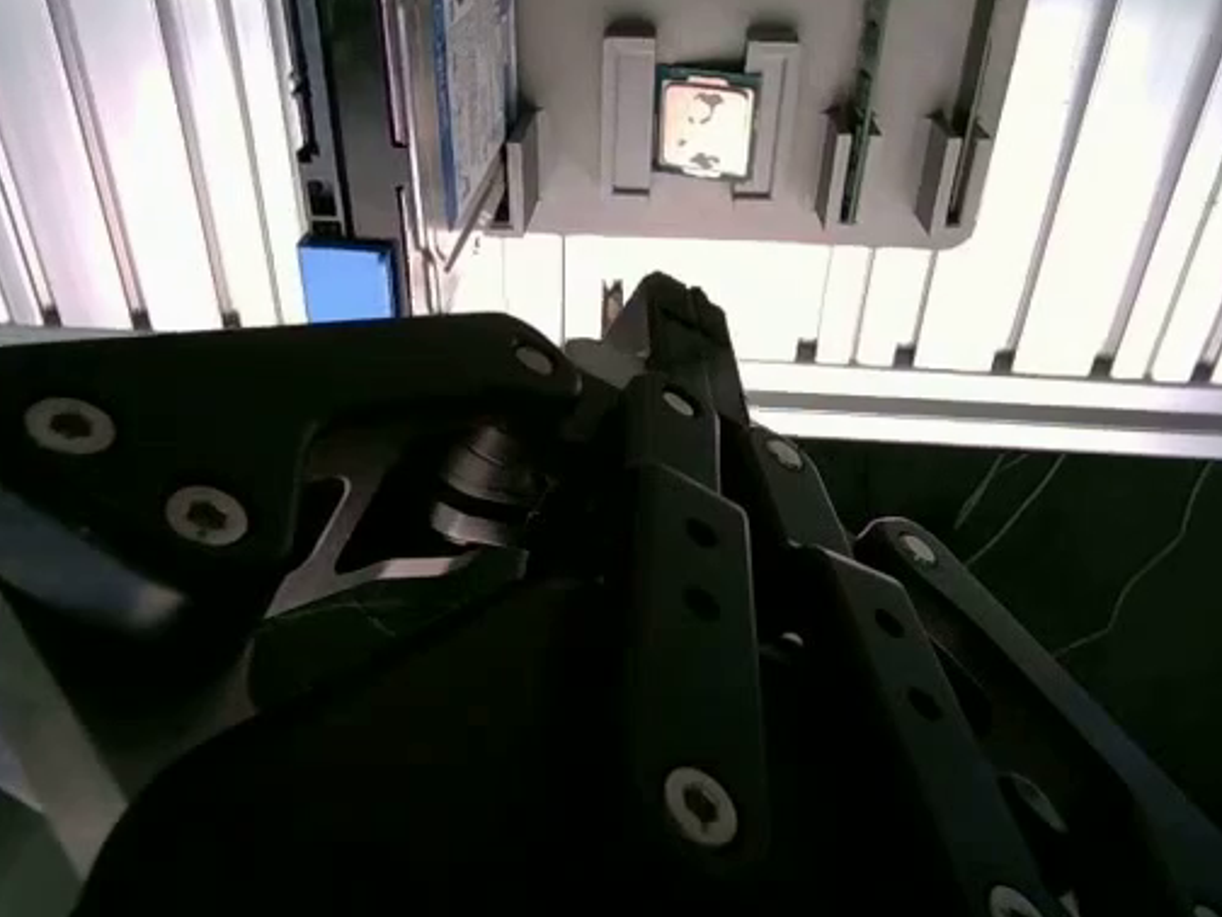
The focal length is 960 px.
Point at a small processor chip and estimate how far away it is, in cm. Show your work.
Pixel: (704, 105)
Edges: (700, 175), (709, 74)
Span in the image = sqrt((709 - 700)**2 + (175 - 74)**2) = 101 px
Physical span ~ 3.4 cm
Distance from the camera = focal length * physical span / span in the image = 960 * 3.4 / 101 = 32.3 cm
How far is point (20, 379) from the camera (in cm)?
7.5
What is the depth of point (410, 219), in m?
0.210
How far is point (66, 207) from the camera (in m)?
0.380
